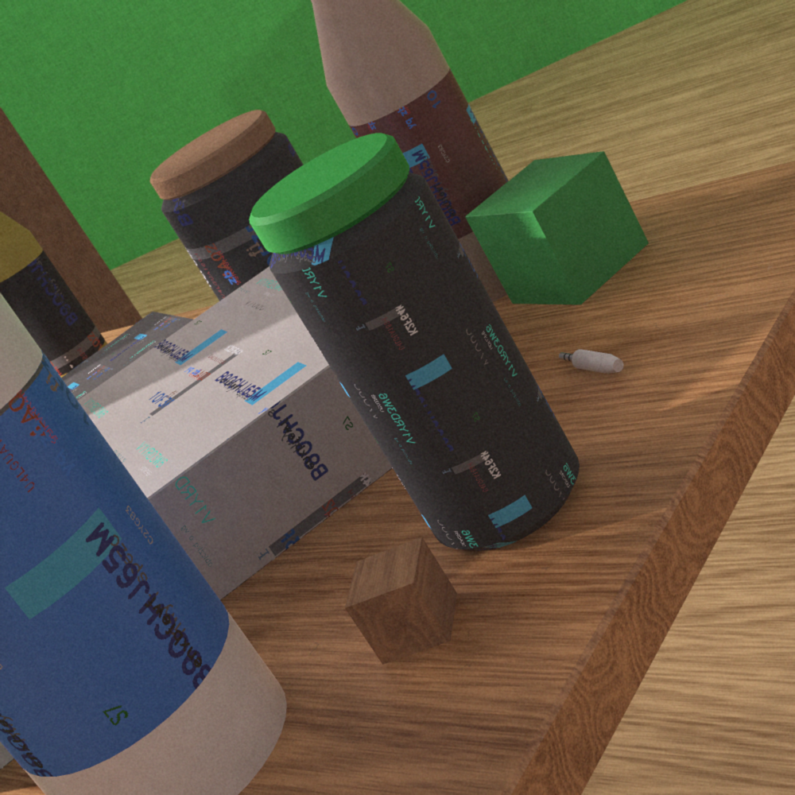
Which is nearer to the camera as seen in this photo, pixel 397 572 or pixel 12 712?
pixel 12 712

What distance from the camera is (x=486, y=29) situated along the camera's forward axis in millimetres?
4068

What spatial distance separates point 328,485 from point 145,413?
116 millimetres

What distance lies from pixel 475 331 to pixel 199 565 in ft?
0.593

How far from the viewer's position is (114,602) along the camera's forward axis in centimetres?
42.8

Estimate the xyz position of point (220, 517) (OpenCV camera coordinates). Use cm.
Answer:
(-7.6, 5.2, 57.7)

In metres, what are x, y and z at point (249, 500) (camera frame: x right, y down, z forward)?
(-0.064, 0.045, 0.581)

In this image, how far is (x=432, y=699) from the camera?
447 mm

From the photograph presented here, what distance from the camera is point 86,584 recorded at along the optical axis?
422mm

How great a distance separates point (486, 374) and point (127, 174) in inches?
168.46

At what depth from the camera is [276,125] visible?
172.12 inches

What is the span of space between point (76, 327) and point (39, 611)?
0.582 metres

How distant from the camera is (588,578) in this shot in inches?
18.10

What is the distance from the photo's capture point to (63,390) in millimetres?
436

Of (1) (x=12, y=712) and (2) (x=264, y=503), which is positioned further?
(2) (x=264, y=503)

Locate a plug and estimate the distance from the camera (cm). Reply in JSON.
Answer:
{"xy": [593, 361], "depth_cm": 58.0}

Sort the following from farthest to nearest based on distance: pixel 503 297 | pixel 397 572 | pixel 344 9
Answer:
pixel 503 297 > pixel 344 9 > pixel 397 572

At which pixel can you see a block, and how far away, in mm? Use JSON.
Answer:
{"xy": [558, 230], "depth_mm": 644}

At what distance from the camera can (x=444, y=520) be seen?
1.643ft
